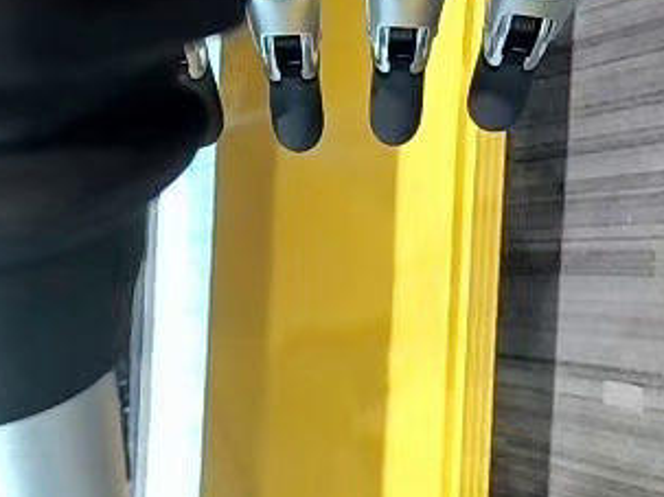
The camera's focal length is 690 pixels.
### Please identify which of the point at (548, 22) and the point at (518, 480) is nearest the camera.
The point at (548, 22)

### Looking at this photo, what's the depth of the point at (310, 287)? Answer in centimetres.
68.3 cm

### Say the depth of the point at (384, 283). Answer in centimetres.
59.5 cm

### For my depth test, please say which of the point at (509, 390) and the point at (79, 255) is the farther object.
The point at (509, 390)

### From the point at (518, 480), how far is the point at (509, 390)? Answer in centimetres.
9.1 cm

